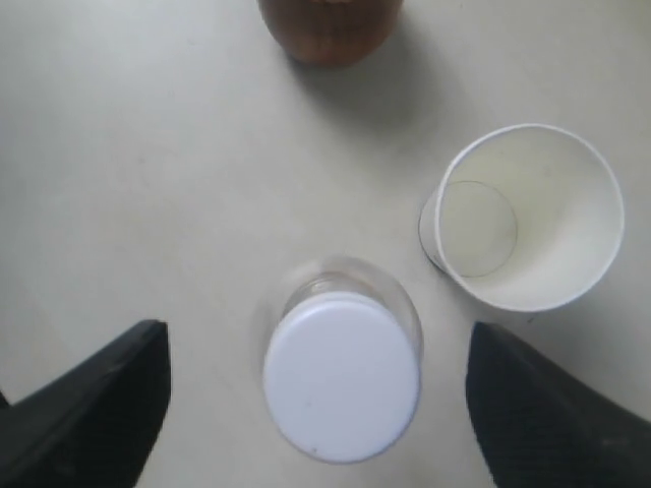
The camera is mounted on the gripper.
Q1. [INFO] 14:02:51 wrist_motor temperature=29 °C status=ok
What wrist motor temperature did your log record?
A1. The log recorded a wrist motor temperature of 29 °C.

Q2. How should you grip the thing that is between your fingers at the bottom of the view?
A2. Close evenly around its sides, gently

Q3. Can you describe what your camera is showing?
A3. Two dark gripper fingers sit either side of a clear container with a white lid on a pale surface, with an empty white cup to the right and a brown object at the top edge.

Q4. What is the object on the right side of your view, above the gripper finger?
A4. An empty white cup

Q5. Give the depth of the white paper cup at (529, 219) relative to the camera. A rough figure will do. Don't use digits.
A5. twenty-six centimetres

